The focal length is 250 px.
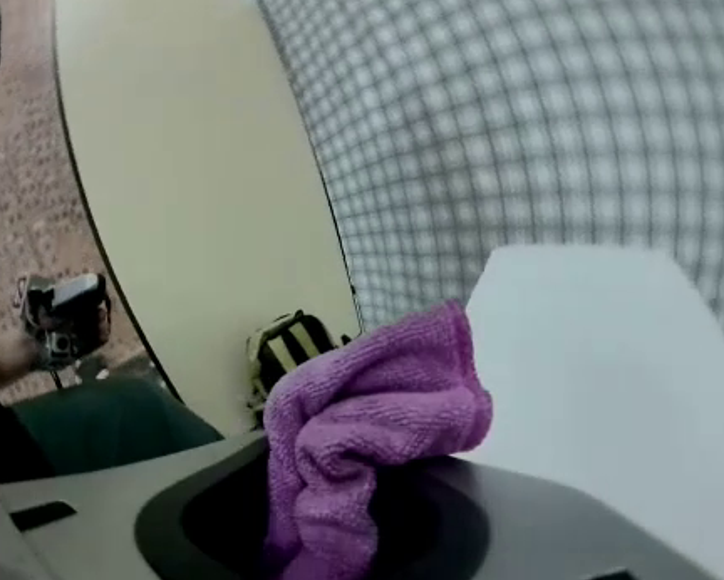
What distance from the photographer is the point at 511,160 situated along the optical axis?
57.7cm

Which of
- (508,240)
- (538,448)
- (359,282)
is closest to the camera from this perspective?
(538,448)

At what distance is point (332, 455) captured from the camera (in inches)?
2.86

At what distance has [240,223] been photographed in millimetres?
778

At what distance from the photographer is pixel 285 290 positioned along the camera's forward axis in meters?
0.92

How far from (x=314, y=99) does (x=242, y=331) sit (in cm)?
94.6

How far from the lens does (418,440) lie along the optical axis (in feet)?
0.24

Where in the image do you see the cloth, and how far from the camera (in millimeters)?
[356,436], 75 millimeters

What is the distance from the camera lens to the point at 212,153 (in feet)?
2.26

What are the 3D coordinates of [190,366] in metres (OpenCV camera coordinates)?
(-0.524, 0.233, 0.644)

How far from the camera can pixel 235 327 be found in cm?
76.5

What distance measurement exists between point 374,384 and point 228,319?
79.2 cm

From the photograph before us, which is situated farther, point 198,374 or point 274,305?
point 274,305

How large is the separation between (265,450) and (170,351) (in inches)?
29.34

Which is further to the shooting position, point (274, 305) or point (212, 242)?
point (274, 305)

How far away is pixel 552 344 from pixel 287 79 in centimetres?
127.1

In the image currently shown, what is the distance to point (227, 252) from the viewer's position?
2.440 feet

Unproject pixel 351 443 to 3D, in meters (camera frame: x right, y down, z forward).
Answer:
(-0.002, 0.050, 0.074)
